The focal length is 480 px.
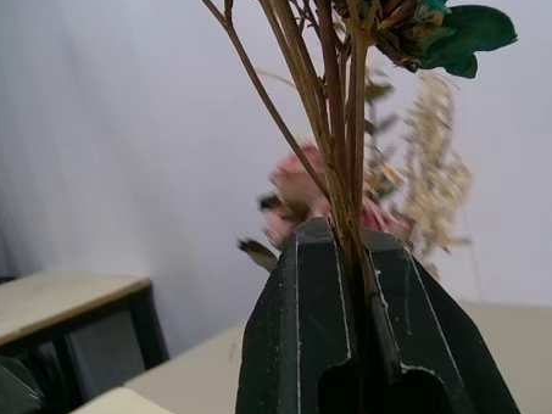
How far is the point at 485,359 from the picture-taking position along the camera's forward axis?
0.207ft

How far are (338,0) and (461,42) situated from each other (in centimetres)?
3.1

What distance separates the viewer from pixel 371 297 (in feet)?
0.229

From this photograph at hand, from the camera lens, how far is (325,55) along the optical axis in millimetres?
93

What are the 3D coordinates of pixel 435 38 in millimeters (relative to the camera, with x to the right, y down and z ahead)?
(34, -36, 100)

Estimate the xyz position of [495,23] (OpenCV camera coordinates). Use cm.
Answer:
(4.9, -4.1, 10.4)

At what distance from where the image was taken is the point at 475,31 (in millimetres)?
103

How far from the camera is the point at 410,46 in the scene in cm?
10.0

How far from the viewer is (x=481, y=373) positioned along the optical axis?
0.203 feet

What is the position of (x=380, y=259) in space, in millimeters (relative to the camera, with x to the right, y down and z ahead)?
(16, 8, 74)

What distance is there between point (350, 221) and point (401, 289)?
0.060 ft

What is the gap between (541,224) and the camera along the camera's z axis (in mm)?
599

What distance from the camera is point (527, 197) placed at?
1.979ft

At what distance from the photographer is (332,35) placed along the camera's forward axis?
3.64 inches
